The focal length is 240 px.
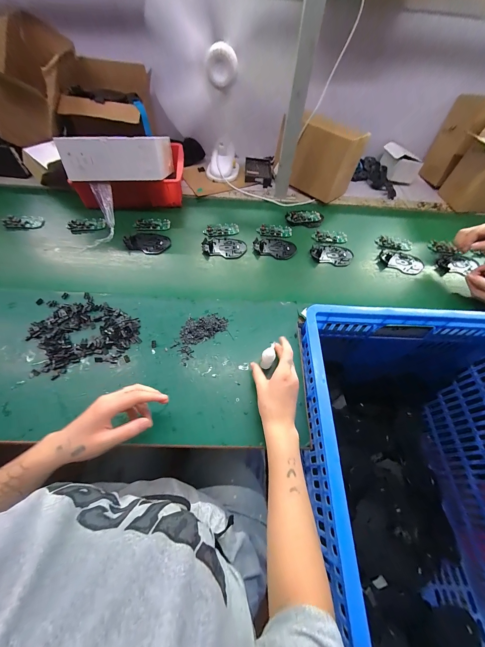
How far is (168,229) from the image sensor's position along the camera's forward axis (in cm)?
67.7

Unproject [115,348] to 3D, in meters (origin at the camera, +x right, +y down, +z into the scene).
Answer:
(-0.249, 0.049, 0.471)

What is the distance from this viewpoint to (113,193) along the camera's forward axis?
2.203 ft

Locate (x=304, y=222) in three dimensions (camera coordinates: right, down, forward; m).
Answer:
(0.183, -0.299, 0.715)

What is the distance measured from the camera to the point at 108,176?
0.611 metres

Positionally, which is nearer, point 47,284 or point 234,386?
point 234,386

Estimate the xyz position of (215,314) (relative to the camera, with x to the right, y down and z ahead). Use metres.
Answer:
(-0.058, -0.021, 0.526)

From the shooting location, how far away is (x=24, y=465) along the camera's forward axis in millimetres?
307

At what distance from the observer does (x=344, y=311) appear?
48.5 centimetres

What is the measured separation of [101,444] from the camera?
0.316m

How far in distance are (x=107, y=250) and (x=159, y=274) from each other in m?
0.157

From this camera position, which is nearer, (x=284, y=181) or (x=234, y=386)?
(x=234, y=386)

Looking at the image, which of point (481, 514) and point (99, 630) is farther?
point (481, 514)

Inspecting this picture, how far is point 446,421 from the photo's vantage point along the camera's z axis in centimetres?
66.1

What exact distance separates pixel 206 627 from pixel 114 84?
1.174 metres

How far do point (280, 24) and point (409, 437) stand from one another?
127.8cm

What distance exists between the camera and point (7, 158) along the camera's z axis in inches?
28.01

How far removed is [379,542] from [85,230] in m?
1.070

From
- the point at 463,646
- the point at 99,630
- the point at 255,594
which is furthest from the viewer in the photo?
the point at 463,646

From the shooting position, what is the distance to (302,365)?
49.2 cm

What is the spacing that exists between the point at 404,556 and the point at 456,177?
3.612 ft

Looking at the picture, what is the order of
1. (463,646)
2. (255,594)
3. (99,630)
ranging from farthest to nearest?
(463,646), (255,594), (99,630)

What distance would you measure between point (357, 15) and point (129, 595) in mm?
985
